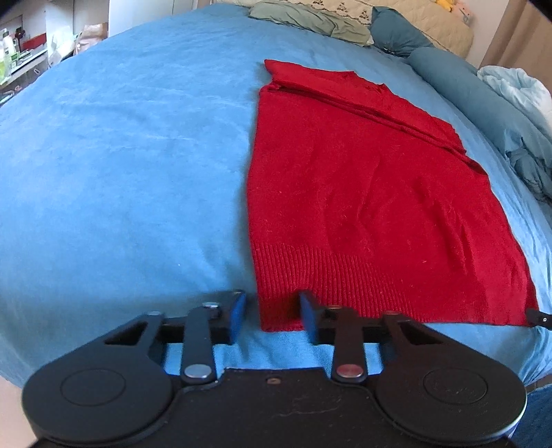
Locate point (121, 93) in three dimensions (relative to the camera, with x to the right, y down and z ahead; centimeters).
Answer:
(-20.8, -20.0, 26.2)

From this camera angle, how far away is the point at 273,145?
24.6 centimetres

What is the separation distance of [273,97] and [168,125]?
157mm

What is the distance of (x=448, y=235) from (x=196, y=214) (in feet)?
0.780

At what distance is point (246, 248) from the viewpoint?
0.172 metres

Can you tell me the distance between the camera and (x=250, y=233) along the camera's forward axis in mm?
172

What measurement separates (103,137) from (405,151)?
1.243 feet

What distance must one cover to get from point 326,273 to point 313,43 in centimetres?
90.1

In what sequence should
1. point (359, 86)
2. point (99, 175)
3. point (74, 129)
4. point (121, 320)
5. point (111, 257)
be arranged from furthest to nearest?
point (359, 86)
point (74, 129)
point (99, 175)
point (111, 257)
point (121, 320)

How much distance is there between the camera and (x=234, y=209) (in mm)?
191

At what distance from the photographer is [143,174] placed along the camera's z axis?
191 millimetres

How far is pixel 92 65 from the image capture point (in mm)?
305

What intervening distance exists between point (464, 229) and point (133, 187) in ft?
1.088

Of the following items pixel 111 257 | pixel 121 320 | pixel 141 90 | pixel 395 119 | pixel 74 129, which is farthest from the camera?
pixel 395 119

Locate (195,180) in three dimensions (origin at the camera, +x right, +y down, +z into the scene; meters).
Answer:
(-0.065, -0.049, 0.201)

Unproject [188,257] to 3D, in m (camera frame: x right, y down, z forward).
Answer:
(-0.056, 0.011, 0.161)

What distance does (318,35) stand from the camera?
2.921ft

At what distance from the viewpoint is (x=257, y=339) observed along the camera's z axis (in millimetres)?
133

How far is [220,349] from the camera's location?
0.127 meters

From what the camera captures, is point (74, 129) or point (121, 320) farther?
point (74, 129)

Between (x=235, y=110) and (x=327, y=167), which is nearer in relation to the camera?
(x=327, y=167)

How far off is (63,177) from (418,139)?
0.493m

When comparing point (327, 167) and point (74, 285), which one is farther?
point (327, 167)
